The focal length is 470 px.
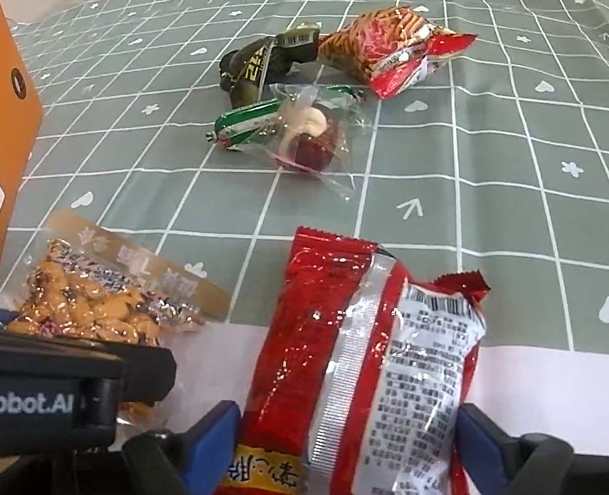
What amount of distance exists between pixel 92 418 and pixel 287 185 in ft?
0.60

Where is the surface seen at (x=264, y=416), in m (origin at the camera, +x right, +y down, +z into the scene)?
(-0.012, 0.048, 0.129)

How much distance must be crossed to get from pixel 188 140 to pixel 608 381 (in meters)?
0.27

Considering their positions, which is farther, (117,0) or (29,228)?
(117,0)

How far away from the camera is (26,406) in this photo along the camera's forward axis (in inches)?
2.58

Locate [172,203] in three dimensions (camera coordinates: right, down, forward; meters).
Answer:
(-0.071, -0.024, 0.251)

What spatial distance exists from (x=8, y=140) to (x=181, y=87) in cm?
13.7

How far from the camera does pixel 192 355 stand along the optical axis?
18.5 cm

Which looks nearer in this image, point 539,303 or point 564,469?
point 564,469

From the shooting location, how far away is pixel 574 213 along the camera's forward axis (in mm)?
215

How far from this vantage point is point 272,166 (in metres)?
0.26

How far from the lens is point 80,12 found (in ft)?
1.99

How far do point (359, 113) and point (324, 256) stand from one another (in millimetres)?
153

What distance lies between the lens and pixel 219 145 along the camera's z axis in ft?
0.93

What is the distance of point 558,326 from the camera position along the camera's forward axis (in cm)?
17.3

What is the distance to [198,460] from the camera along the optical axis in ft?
0.32

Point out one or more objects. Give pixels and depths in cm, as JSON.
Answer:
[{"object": "red foil packet", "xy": [369, 381], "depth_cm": 12.7}]
